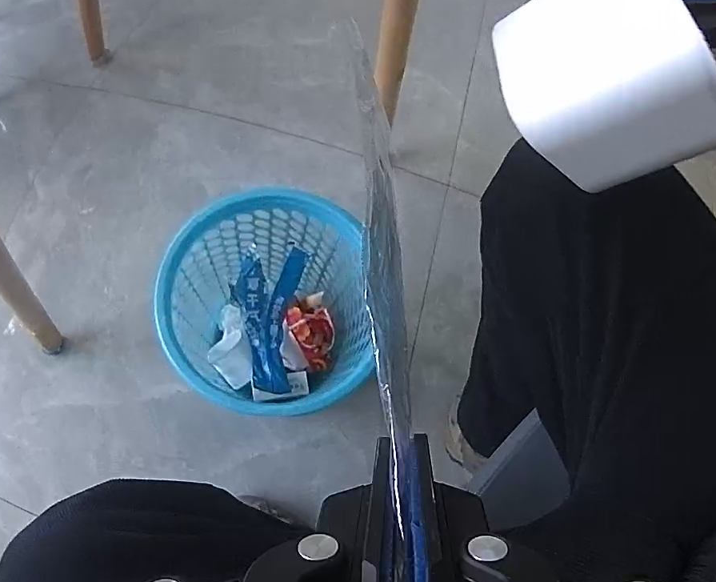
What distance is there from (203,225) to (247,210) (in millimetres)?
57

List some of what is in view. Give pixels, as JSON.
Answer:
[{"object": "thin clear plastic wrapper", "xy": [381, 206]}, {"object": "blue mesh basket", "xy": [201, 254]}, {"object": "tub", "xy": [617, 70]}]

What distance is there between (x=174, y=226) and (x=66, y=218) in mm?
208

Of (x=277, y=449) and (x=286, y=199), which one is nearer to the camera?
(x=286, y=199)

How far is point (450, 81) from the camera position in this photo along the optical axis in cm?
100.0

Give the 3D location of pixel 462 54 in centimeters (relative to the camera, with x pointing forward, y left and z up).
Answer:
(104.1, -23.2, 55.7)

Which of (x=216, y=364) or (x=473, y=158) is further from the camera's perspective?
(x=473, y=158)

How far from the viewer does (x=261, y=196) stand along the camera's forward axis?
0.564 m

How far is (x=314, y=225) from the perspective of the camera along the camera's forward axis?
604 mm

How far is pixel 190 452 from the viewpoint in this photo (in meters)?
0.678

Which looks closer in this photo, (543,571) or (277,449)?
(543,571)

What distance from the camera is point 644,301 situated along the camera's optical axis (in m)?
0.265

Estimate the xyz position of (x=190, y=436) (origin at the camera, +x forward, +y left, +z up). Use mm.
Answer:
(686, 253, -211)

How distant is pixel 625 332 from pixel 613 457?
76 millimetres

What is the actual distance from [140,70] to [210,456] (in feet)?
2.506

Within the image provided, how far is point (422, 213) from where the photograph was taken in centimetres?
87.1

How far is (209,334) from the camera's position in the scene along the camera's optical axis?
0.714 meters

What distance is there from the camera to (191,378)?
49.2 centimetres
